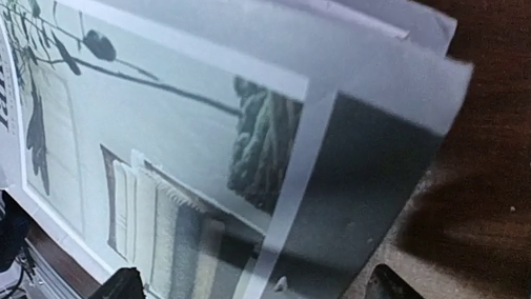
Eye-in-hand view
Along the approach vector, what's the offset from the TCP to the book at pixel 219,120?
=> 0.4 inches.
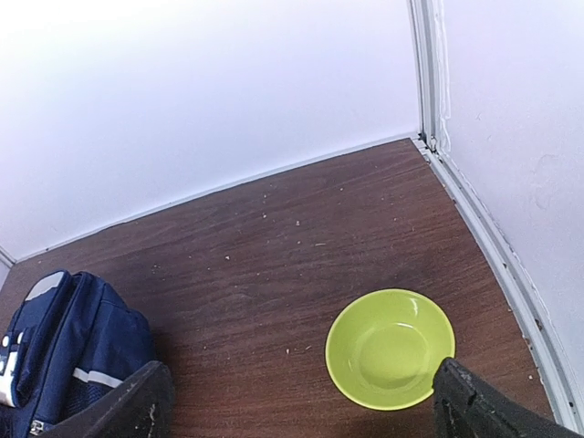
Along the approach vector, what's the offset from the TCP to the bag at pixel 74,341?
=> 4.3 inches.
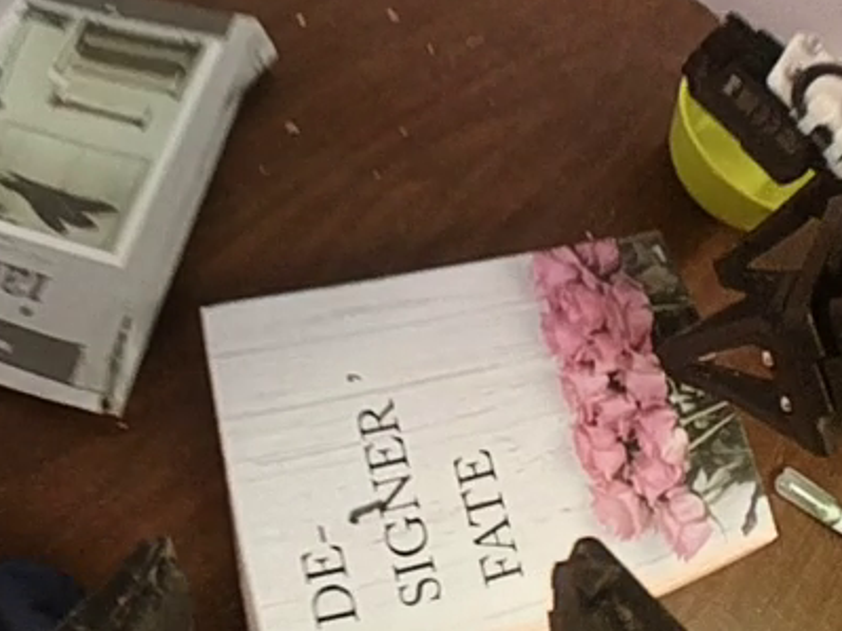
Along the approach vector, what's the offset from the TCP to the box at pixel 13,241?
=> 8.0 inches.
